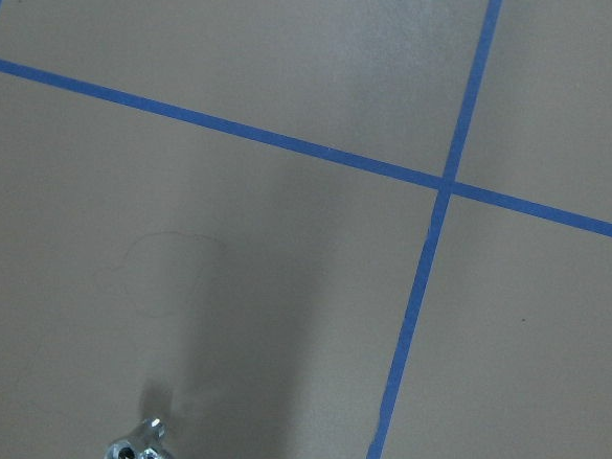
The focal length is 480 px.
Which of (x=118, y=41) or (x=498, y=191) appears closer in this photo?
(x=498, y=191)

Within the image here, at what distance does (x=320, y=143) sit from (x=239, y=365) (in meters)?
0.186

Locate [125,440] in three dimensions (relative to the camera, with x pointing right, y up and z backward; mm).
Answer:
(-121, -141, -325)

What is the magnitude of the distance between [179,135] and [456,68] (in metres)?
0.229

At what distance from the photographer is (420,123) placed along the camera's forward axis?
0.381 meters

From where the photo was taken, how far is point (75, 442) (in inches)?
15.06

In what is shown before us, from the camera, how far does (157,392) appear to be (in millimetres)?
381

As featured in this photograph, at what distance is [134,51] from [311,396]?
314 mm

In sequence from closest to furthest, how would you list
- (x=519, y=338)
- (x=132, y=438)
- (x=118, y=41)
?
(x=132, y=438), (x=519, y=338), (x=118, y=41)

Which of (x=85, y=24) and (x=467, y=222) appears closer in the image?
(x=467, y=222)

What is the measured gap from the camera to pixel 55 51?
1.323ft

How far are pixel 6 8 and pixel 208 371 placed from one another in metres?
0.349

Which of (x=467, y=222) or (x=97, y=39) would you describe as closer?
(x=467, y=222)

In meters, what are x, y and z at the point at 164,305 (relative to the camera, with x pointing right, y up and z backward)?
(-0.112, -0.061, -0.385)

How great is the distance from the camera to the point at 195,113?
393 millimetres

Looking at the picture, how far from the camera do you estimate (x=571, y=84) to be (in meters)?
0.376

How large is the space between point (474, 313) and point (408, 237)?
76mm

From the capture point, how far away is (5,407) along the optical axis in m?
0.388

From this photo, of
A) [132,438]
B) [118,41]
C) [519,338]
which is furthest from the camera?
[118,41]

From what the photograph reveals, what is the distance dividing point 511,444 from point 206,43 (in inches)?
15.57

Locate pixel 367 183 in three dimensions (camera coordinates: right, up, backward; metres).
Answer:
(0.049, 0.036, -0.381)

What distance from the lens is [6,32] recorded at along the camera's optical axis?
40.7 centimetres

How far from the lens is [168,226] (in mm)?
389
